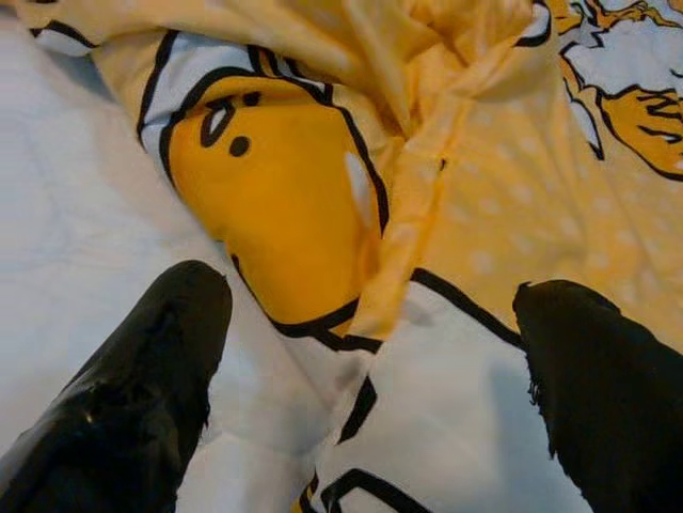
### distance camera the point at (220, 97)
20.8 cm.

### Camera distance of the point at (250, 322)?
20.0 cm.

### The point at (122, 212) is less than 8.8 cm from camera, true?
No.

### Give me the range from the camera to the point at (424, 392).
15.2 cm.

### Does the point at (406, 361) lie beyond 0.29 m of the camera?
No.

